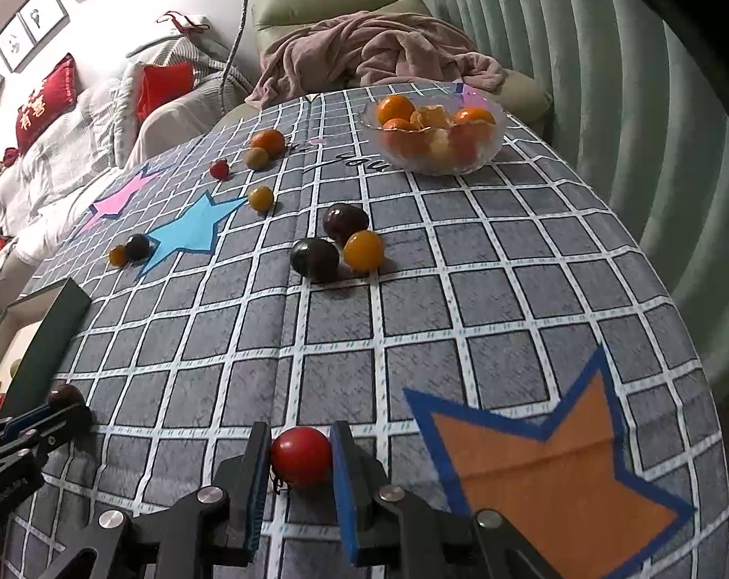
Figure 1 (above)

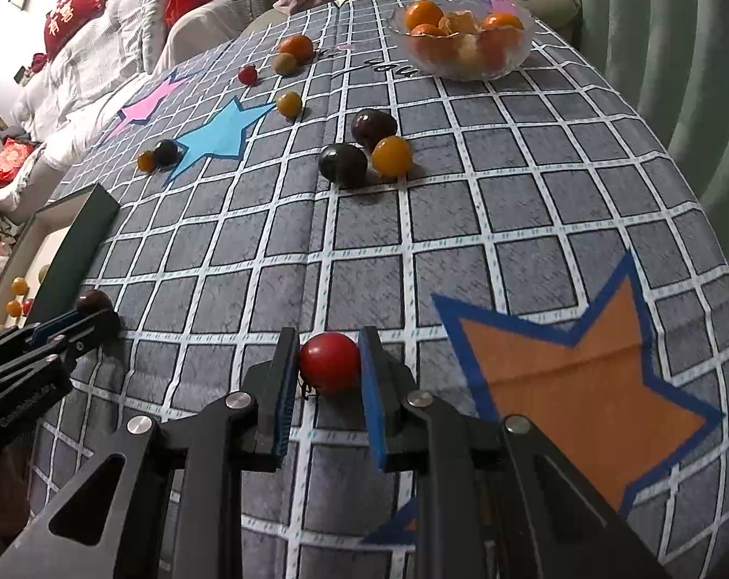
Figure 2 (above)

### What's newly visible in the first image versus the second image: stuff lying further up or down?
up

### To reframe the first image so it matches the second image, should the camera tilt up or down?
down

